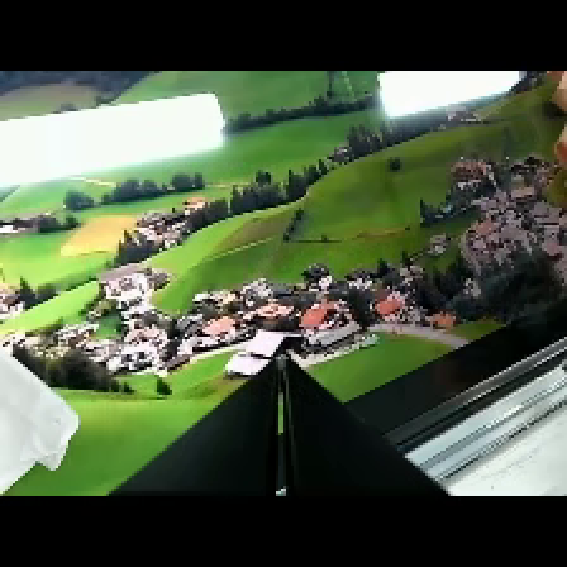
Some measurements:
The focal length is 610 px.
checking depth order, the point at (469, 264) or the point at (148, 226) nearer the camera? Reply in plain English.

It looks like the point at (148, 226) is nearer.

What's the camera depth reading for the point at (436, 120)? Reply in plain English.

Around 598 mm.

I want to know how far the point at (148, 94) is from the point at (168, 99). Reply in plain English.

I'd say 17 mm.

